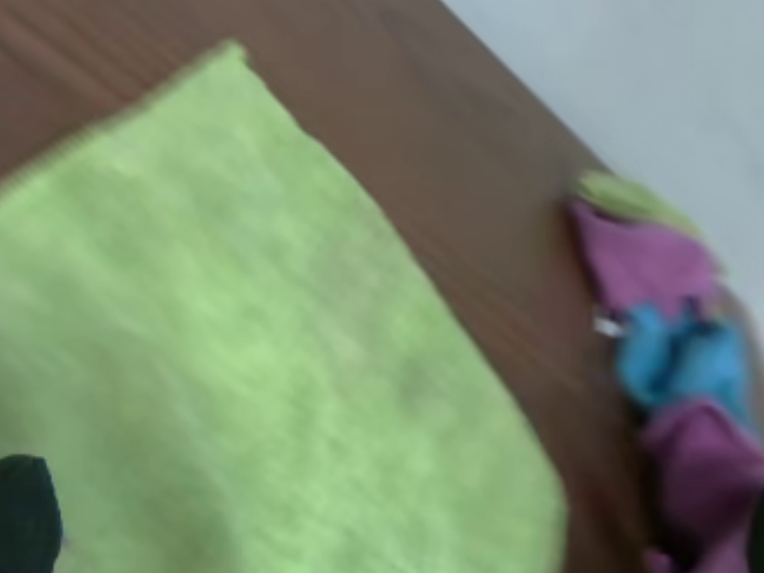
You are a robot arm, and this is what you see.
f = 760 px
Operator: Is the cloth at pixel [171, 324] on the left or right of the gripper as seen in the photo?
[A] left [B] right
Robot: [A]
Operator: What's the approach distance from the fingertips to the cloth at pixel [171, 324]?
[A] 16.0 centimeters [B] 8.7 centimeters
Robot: [A]
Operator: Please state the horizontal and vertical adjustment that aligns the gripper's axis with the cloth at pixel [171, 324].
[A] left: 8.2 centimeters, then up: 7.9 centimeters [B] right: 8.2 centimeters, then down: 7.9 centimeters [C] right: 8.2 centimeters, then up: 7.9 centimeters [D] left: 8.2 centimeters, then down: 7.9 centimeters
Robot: [D]
